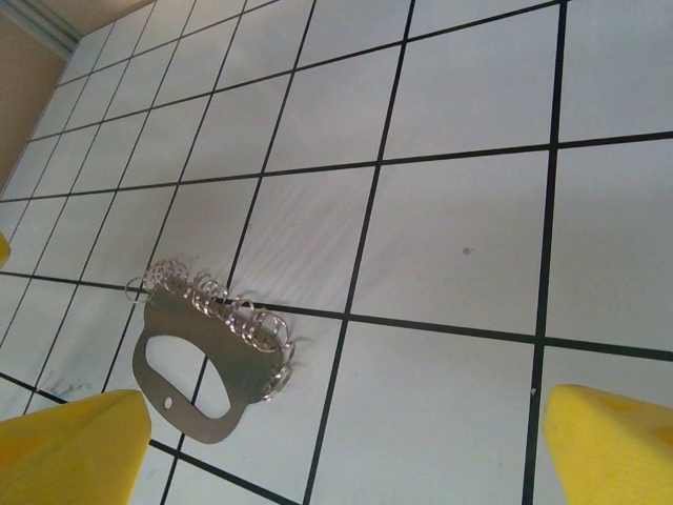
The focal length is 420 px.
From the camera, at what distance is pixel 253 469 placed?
230 mm

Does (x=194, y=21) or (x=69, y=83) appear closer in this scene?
(x=194, y=21)

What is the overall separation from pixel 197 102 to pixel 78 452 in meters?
0.397

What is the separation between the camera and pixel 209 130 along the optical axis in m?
0.378

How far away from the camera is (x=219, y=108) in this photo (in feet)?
1.259

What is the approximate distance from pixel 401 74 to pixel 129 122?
13.22 inches

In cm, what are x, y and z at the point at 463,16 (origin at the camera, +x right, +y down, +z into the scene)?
(8.5, -16.1, 27.5)

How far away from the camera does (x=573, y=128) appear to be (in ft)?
0.688

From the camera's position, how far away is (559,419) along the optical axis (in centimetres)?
8.6

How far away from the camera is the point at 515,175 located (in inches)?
8.52

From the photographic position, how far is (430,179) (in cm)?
24.2

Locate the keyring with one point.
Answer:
(226,398)

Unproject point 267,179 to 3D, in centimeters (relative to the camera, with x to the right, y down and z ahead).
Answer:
(-5.2, -5.8, 31.3)

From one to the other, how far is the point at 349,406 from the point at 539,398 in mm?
91

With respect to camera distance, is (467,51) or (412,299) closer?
(412,299)

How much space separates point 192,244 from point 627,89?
0.296 m

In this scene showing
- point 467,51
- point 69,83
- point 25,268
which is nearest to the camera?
point 467,51

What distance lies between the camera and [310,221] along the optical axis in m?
0.276
